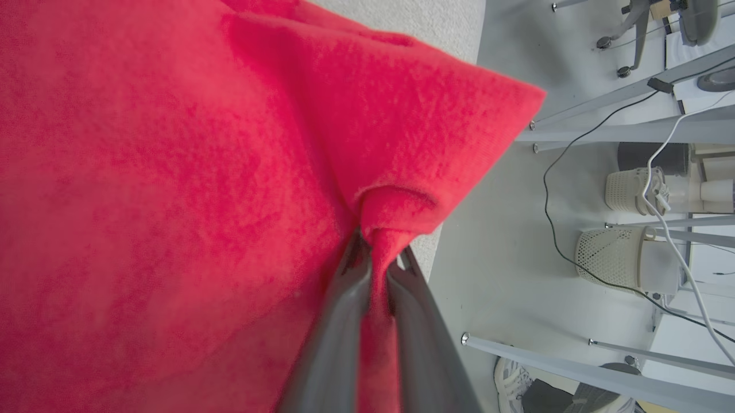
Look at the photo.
Question: Taking 40 cm as the threshold, is pixel (456, 14) beyond it from the camera? True or false?
Answer: False.

Question: What distance separates pixel (386, 22) from the camera in cm?
Answer: 19.2 cm.

Question: Please compute the straight-line distance between pixel (386, 22) and pixel (456, 14). (in cm)
Answer: 9.4 cm.

